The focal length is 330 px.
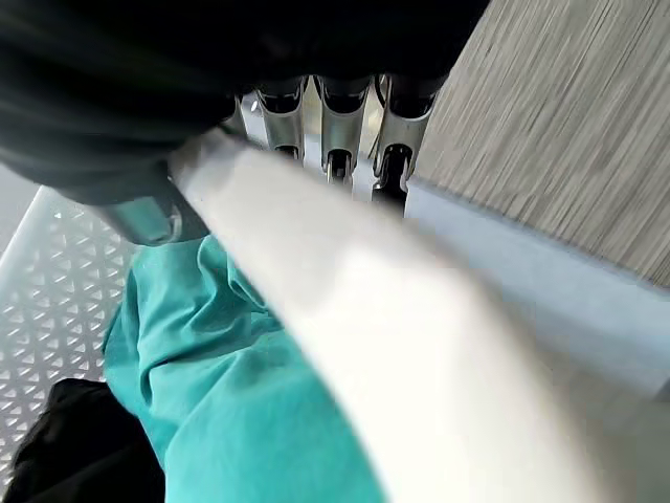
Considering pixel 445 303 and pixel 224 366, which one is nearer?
pixel 445 303

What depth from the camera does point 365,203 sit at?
2.56 inches

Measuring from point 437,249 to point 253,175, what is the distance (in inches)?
1.58

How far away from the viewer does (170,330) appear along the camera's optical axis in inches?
5.36

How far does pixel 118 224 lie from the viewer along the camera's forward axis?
7.5 centimetres

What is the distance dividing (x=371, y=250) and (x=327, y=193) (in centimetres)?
1.5

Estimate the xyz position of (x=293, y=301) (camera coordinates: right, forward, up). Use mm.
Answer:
(-5, 64, -7)

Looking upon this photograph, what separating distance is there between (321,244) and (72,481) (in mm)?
181

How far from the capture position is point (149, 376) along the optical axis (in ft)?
0.432

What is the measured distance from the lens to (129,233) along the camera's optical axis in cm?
7.9

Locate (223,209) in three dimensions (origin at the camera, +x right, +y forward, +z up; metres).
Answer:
(-0.021, 0.072, 0.013)

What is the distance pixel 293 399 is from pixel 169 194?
0.065 meters

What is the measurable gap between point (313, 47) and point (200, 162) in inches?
1.28

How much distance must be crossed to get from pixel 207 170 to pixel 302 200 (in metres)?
0.023

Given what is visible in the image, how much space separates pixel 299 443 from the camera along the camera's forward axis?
92 millimetres

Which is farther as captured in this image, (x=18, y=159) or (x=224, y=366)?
(x=224, y=366)

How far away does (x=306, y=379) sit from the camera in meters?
0.100

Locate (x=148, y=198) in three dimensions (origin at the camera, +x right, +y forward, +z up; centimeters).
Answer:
(-3.6, 7.0, 1.4)

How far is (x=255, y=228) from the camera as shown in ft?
0.225

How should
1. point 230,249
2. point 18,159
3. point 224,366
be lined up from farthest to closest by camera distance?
point 224,366, point 230,249, point 18,159

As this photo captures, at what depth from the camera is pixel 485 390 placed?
49mm

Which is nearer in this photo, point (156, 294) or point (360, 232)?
point (360, 232)

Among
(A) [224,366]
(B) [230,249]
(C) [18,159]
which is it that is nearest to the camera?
(C) [18,159]
